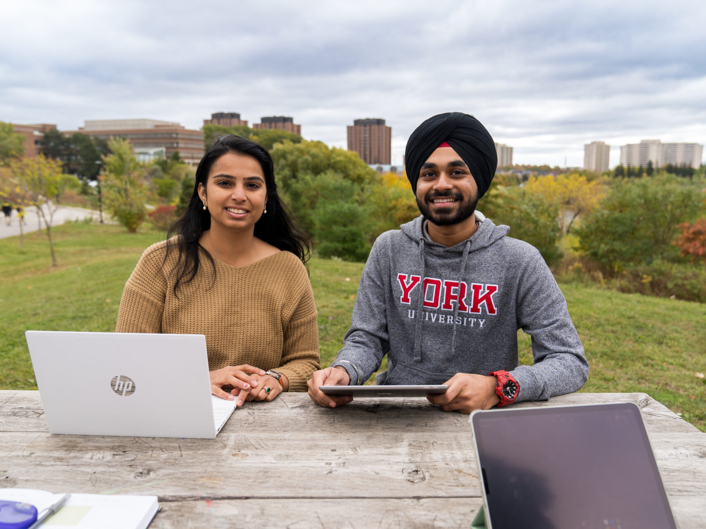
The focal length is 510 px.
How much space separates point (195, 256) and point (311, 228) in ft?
58.6

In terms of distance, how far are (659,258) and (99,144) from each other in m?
82.2

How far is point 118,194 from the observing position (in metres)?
23.2

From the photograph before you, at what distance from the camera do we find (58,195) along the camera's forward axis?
28524mm

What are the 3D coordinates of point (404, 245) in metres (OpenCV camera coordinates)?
(0.23, -0.09, 2.29)

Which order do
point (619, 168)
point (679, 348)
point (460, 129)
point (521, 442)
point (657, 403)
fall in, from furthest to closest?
point (619, 168) > point (679, 348) > point (460, 129) > point (657, 403) > point (521, 442)

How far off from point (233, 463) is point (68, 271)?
514 inches

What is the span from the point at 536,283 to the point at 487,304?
0.21m

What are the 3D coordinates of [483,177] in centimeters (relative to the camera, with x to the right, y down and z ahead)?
(57, -38, 218)

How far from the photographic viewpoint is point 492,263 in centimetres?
210

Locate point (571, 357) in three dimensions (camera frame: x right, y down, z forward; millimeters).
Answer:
(796, 338, 1824)

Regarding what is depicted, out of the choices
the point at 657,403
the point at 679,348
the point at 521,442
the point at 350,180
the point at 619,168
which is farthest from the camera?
the point at 619,168

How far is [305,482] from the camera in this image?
1.31 m

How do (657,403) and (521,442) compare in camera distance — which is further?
(657,403)

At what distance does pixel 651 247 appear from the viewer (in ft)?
46.9

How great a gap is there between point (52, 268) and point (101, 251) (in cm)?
308

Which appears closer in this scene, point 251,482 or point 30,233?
point 251,482

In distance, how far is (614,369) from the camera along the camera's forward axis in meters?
5.03

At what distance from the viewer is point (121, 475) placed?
1357mm

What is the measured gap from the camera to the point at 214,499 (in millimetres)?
1254

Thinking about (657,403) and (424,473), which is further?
(657,403)

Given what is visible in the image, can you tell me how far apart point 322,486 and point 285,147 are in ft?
93.8

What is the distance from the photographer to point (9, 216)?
26.9 metres
